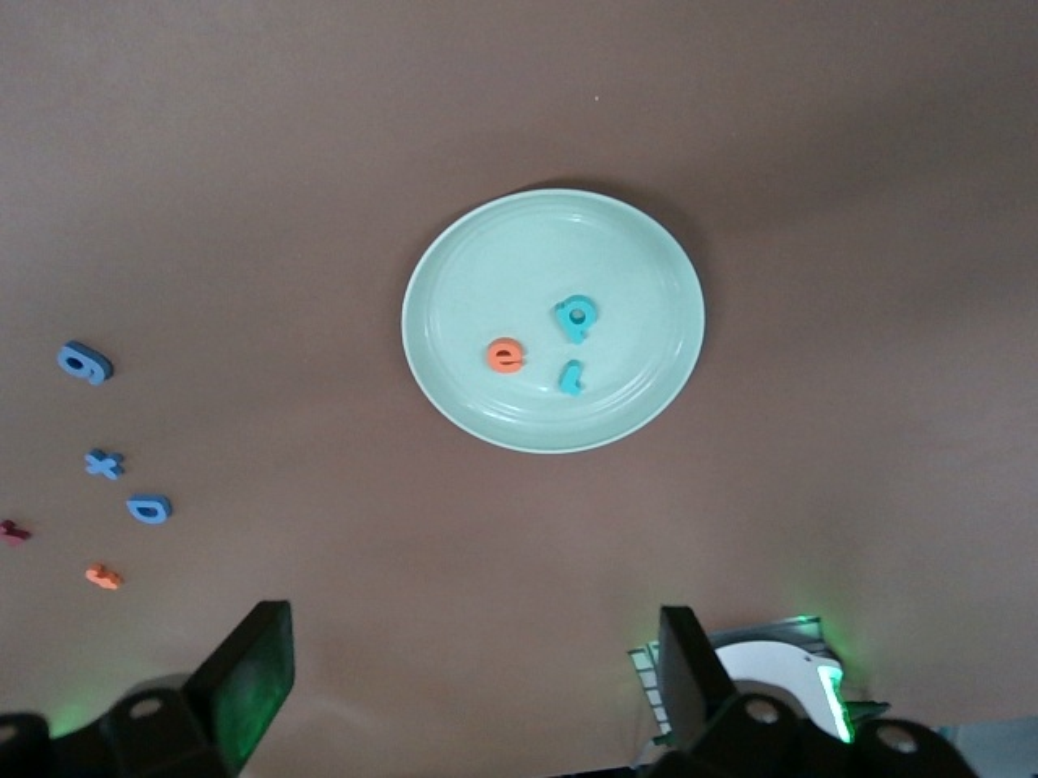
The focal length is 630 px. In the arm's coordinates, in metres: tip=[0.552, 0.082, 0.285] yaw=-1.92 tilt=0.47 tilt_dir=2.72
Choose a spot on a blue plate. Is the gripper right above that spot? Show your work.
Blue plate: at (545, 268)
Going straight down, the gripper lands at: (516, 241)
Error right in the image ≈ 0.018 m
Error up in the image ≈ -0.018 m
Image right, in the arm's axes = (cos(yaw), sin(yaw)) = (cos(-1.92), sin(-1.92)) = (-0.342, -0.940)
Image up, in the arm's axes = (-sin(yaw), cos(yaw)) = (0.940, -0.342)
Move = error right × image right + error up × image up = 0.018 × (-0.342, -0.940) + (-0.018) × (0.940, -0.342) = (-0.023, -0.011) m
Goal = tip + move = (0.552, 0.082) + (-0.023, -0.011) = (0.529, 0.071) m
Distance to move = √((-0.023)² + (-0.011)²) = 0.025 m
Lined up (within 0.02 m)? 0.025 ≥ 0.02, so no
